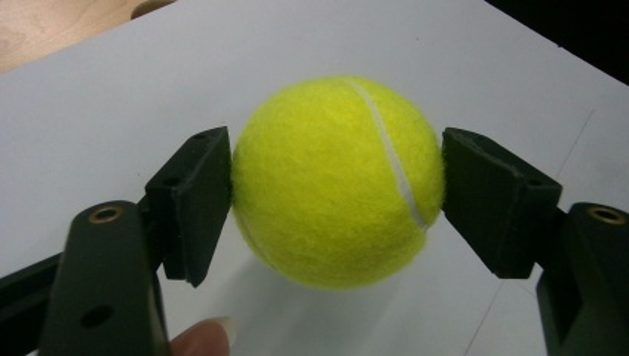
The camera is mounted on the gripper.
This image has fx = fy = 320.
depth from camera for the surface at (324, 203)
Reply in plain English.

From where the picture was taken, the surface at (324, 203) is about 7 cm away.

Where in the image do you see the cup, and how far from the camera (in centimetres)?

This photo doesn't show any cup.

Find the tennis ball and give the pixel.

(337, 181)

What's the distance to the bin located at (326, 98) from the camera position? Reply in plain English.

This photo doesn't show any bin.

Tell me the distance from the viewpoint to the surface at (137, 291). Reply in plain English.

The image puts the surface at (137, 291) at a depth of 5 cm.

